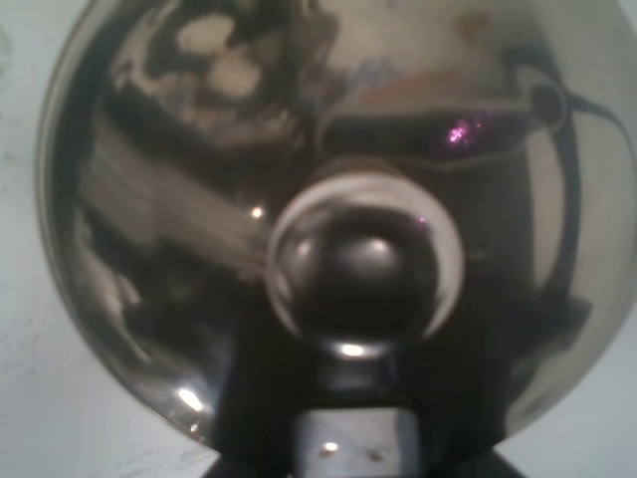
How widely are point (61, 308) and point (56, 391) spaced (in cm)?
5.8

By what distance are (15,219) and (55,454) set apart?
164mm

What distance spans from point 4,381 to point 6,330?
3.4 cm

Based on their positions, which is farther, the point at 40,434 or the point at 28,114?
the point at 40,434

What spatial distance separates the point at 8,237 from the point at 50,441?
14.3 cm

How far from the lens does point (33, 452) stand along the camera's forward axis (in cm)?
29.8

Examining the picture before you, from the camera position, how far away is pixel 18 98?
16.8 centimetres

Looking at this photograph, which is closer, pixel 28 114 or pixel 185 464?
pixel 28 114

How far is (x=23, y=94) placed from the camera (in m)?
0.168

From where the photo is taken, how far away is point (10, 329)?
23.1cm

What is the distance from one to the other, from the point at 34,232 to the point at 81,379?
0.098 meters

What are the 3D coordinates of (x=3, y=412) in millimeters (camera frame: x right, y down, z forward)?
(-138, 75, 265)

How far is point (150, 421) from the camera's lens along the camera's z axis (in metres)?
0.334

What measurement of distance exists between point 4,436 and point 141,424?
2.82 inches

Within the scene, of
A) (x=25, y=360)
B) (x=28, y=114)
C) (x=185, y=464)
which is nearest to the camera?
(x=28, y=114)

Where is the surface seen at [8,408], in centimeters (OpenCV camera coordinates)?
(-13.5, 7.3, 26.5)

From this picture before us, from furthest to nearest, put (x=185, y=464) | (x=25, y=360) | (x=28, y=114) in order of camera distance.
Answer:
(x=185, y=464)
(x=25, y=360)
(x=28, y=114)

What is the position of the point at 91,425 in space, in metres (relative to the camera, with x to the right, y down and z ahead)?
(-0.115, 0.093, 0.307)

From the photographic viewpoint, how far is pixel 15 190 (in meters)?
0.189

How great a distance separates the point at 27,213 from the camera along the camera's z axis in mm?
198

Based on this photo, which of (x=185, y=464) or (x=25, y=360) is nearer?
(x=25, y=360)

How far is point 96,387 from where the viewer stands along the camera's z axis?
0.942ft

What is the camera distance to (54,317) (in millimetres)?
238
